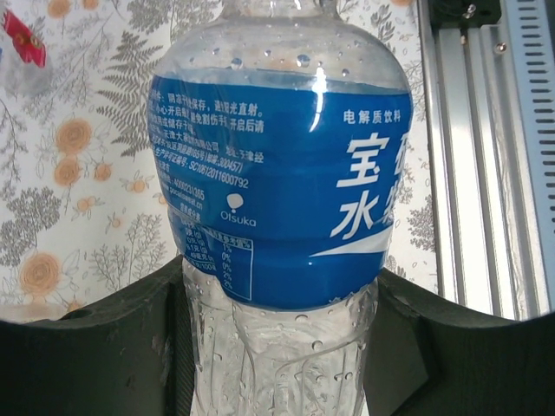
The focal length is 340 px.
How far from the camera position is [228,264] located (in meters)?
0.072

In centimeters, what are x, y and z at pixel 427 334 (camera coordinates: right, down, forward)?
(2.9, 2.4, 6.3)

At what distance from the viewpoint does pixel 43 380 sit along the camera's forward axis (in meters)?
0.051

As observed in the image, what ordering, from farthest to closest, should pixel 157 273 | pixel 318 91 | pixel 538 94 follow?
pixel 538 94
pixel 157 273
pixel 318 91

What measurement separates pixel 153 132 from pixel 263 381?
6.5 centimetres

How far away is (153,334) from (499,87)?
0.400 m

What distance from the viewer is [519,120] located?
334 millimetres

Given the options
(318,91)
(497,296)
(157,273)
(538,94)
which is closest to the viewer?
(318,91)

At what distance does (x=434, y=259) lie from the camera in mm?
309

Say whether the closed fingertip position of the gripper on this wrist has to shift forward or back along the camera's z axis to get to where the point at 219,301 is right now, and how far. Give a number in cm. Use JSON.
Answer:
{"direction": "back", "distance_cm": 6.8}

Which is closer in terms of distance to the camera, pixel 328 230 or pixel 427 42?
pixel 328 230

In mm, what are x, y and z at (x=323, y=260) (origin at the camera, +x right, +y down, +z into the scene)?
(10, 10, 66)

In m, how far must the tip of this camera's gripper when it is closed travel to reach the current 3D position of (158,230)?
0.216

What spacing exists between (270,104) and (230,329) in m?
0.054

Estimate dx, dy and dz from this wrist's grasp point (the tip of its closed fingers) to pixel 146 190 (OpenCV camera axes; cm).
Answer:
(-13.0, -3.7, 19.4)

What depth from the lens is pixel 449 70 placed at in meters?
0.353

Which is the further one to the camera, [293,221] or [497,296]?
[497,296]

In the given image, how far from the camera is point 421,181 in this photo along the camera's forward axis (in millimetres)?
327

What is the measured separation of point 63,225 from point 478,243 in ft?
1.319

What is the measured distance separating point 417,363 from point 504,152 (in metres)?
0.337

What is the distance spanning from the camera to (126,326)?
0.227ft

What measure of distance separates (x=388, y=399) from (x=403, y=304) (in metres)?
0.027

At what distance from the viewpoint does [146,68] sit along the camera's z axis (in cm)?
37.7

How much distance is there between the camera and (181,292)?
0.105 meters

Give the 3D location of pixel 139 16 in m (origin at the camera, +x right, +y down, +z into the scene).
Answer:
(-0.159, -0.227, 0.396)

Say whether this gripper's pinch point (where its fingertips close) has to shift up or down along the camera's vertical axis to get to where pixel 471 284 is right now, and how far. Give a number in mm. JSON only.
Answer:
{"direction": "down", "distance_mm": 49}

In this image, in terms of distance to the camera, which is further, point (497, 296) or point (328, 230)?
point (497, 296)
